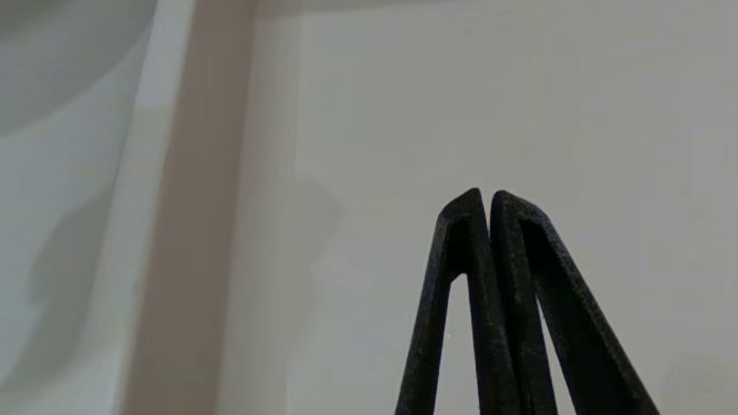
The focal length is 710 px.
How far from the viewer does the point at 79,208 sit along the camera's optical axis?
33.3 cm

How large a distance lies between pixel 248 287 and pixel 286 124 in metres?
0.083

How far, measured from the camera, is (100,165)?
34.7 centimetres

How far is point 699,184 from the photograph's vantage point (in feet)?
0.887

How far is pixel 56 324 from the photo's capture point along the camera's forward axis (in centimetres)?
29.7

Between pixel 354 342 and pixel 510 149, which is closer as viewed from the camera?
pixel 354 342

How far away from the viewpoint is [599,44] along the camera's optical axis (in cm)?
32.4

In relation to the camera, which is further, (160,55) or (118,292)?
(160,55)

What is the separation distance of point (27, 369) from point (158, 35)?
0.450ft

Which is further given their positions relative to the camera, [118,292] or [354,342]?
[354,342]

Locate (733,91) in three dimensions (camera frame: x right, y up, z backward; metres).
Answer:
(0.158, 0.051, -0.297)

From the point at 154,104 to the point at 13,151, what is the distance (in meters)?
0.168

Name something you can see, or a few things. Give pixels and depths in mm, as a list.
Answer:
- tabletop (672,118): 292 mm

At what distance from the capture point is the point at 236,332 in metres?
0.258

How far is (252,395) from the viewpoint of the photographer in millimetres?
242

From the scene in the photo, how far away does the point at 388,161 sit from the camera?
11.81 inches

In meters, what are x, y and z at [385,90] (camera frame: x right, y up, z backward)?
(0.008, 0.052, -0.324)
